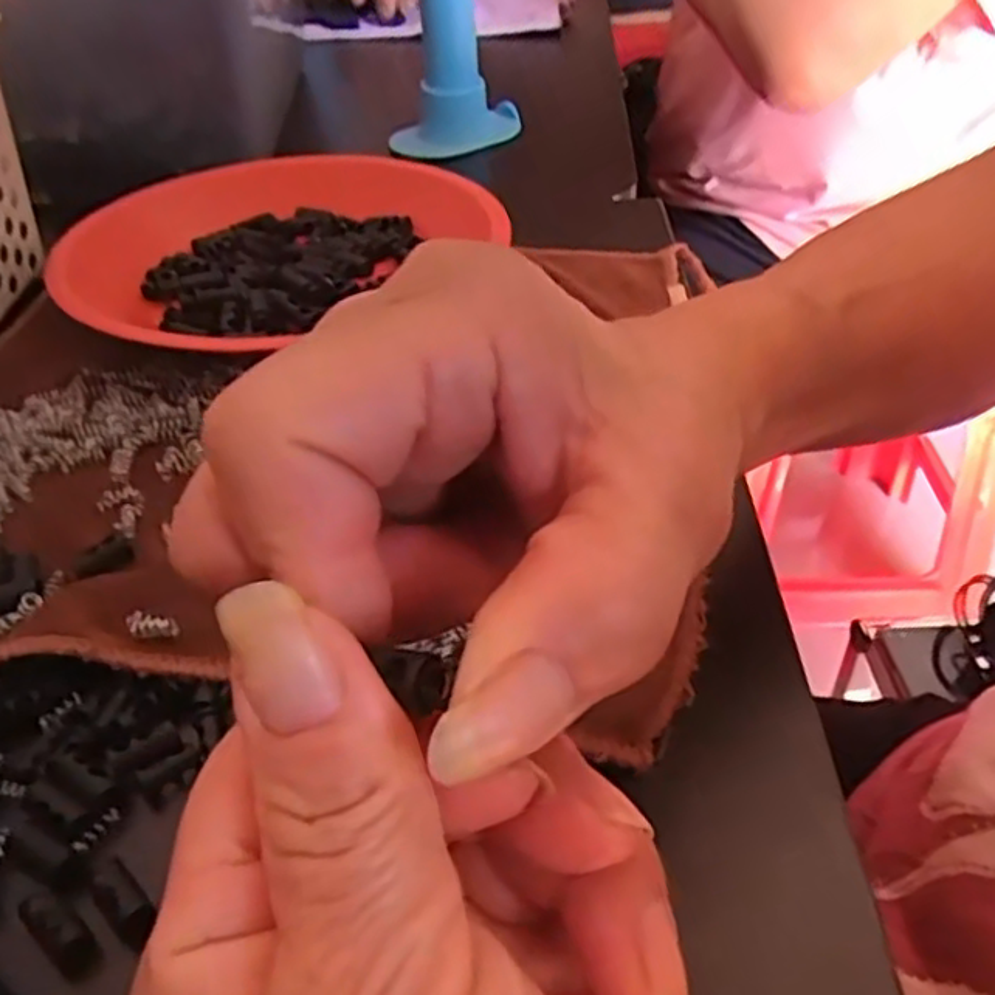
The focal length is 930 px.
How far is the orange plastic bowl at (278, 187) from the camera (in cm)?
43.5
